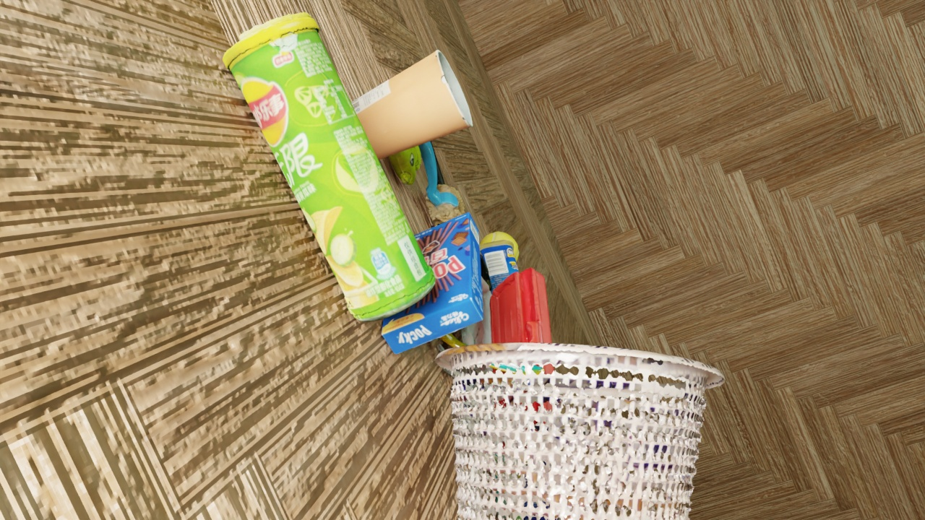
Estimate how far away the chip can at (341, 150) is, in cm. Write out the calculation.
Opposite edges: (261, 25), (396, 313)
True size across the view ≈ 23.5 cm
Size in the image = √((396 − 261)² + (313 − 25)²) = 318 px
Focal length ≈ 660 px
Depth = focal length × true size / size in the image = 660 × 23.5 / 318 = 48.8 cm
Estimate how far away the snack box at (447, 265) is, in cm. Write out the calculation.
Opposite edges: (469, 213), (393, 352)
True size across the view ≈ 14.6 cm
Size in the image = √((469 − 393)² + (352 − 213)²) = 158 px
Depth = focal length × true size / size in the image = 660 × 14.6 / 158 = 61.0 cm
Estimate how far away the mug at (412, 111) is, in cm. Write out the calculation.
Opposite edges: (364, 130), (460, 85)
True size across the view ≈ 10.3 cm
Size in the image = √((460 − 364)² + (130 − 85)²) = 106 px
Depth = focal length × true size / size in the image = 660 × 10.3 / 106 = 64.1 cm
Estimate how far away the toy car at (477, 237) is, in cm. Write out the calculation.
Opposite edges: (425, 241), (490, 289)
True size across the view ≈ 9.9 cm
Size in the image = √((490 − 425)² + (289 − 241)²) = 81 px
Depth = focal length × true size / size in the image = 660 × 9.9 / 81 = 80.7 cm
